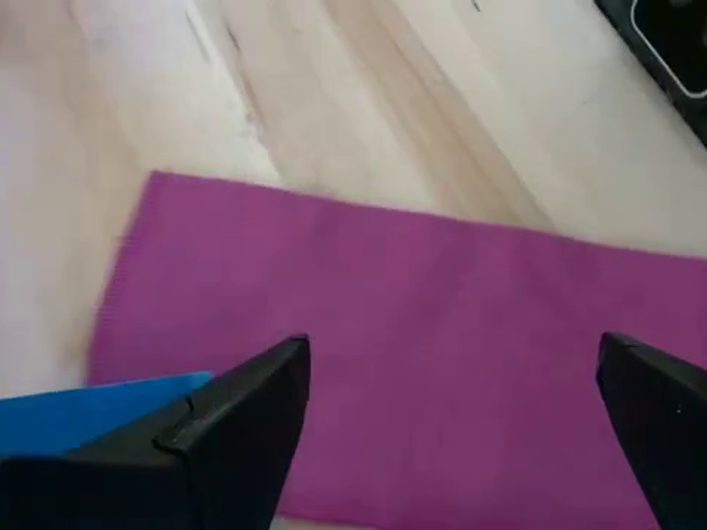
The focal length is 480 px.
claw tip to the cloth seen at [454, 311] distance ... 0.04 m
